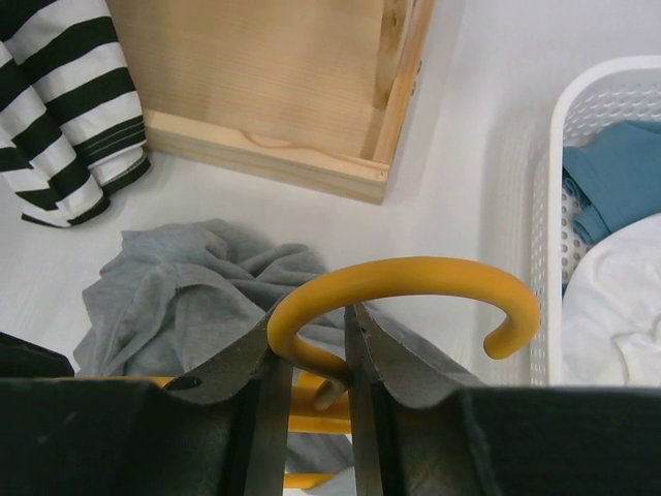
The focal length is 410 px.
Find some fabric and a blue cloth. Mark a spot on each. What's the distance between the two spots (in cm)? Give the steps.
Fabric: at (72, 128), depth ~ 33.9 cm
Blue cloth: at (611, 173), depth ~ 33.2 cm
Offset in the image plane ~ 45.3 cm
Depth offset = 33.9 - 33.2 = 0.7 cm
Total distance = sqrt(offset in the image plane**2 + depth offset**2) = sqrt(45.3**2 + 0.7**2) = 45.3 cm
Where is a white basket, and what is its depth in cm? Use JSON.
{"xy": [618, 90], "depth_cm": 31.0}
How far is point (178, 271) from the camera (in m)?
0.27
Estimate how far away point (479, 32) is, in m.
0.41
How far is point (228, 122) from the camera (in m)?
0.39
